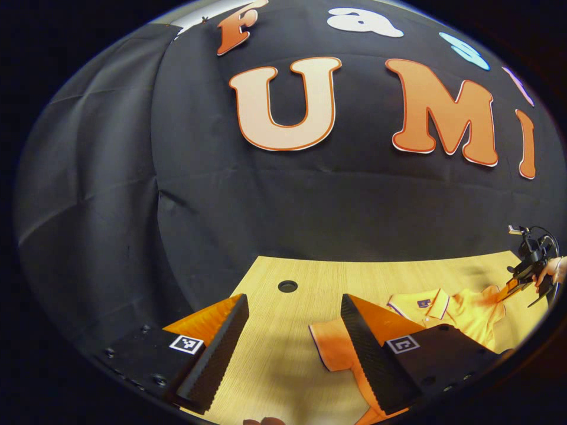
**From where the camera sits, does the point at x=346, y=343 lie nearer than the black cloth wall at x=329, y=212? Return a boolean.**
True

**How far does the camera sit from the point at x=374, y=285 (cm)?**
44.8 cm

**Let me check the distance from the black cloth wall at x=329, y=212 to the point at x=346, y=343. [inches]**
15.1 in

